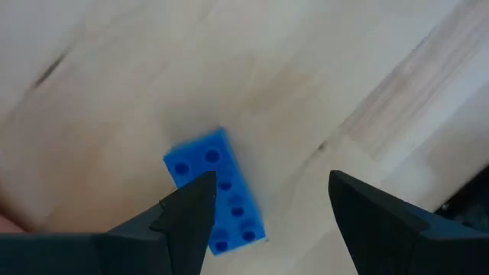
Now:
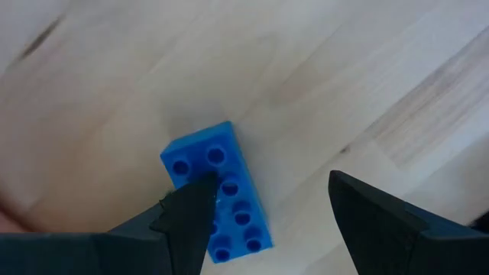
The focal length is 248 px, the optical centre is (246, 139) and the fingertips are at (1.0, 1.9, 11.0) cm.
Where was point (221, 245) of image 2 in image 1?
[220, 237]
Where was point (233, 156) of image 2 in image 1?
[227, 156]
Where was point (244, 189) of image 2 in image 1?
[238, 185]
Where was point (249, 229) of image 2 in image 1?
[244, 221]
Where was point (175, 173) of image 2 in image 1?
[177, 173]
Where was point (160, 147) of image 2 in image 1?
[162, 152]
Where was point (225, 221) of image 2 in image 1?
[222, 215]
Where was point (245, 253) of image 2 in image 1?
[242, 243]
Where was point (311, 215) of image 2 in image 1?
[299, 207]
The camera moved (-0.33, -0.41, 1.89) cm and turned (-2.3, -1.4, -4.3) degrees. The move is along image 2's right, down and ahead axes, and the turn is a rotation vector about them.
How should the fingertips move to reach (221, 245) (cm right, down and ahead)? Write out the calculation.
In image 1: (220, 237)
Lens distortion: small
Corrected for the turn = (220, 237) rotated by (2.3, 1.4, 4.3) degrees = (220, 223)
Shift in y = 223 - 245 = -22 px
Pixels from centre = 223 - 139 = 84 px
Depth = (focal length * move down - pixels from centre * move ahead) / shift = (248 * (-0.41) - 84 * 1.89) / (-22) = (-101.68 - 158.76) / (-22) = -260.44 / (-22) = 11.8 cm
Right of the camera = (x - centre x) * depth / focal length = (221 - 246) * 11.8 / 248 = -1.2 cm
Down from the camera = (y - centre y) * depth / focal length = (245 - 139) * 11.8 / 248 = 5.0 cm
Offset = (right, down, depth) - fingertips = (-1.2, 5.0, 11.8) - (1.0, 1.9, 11.0) = (-2.2, 3.1, 0.8) cm
Would the fingertips close on that exact spot? no
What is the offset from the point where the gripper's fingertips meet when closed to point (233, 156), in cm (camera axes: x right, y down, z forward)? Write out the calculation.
In image 1: (227, 156)
Lens distortion: small
Corrected for the turn = (227, 156) rotated by (2.3, 1.4, 4.3) degrees = (232, 145)
Shift in y = 145 - 156 = -11 px
Pixels from centre = 145 - 139 = 6 px
Depth = (focal length * move down - pixels from centre * move ahead) / shift = (248 * (-0.41) - 6 * 1.89) / (-11) = (-101.68 - 11.34) / (-11) = -113.02 / (-11) = 10.3 cm
Right of the camera = (x - centre x) * depth / focal length = (233 - 246) * 10.3 / 248 = -0.5 cm
Down from the camera = (y - centre y) * depth / focal length = (156 - 139) * 10.3 / 248 = 0.7 cm
Offset = (right, down, depth) - fingertips = (-0.5, 0.7, 10.3) - (1.0, 1.9, 11.0) = (-1.5, -1.2, -0.7) cm
Would the fingertips close on that exact spot? maybe
